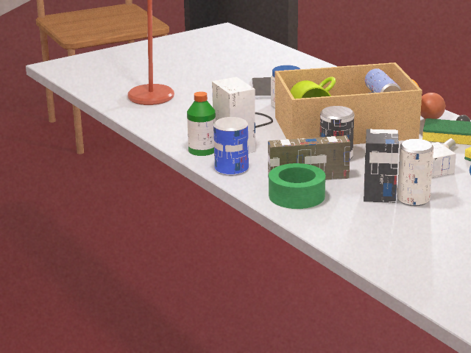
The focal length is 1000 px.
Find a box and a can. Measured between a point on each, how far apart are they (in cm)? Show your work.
Box: pixel (313, 154), depth: about 210.6 cm
Can: pixel (415, 172), depth: about 198.2 cm
Gap across the image: about 19.6 cm
Depth gap = 210.6 - 198.2 = 12.4 cm
Total distance = sqrt(gap across the image^2 + depth gap^2) = sqrt(19.6^2 + 12.4^2) = 23.2 cm
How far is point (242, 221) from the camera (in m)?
3.433
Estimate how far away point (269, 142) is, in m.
2.109
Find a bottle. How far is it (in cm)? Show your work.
Position in the image: (201, 126)
Edges: (201, 92), (201, 155)
Span in pixels = 155 - 92 = 63 px
Actual span: about 14.3 cm
Distance = focal length * actual span / span in pixels = 1000 * 14.3 / 63 = 227.0 cm
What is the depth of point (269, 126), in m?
2.415
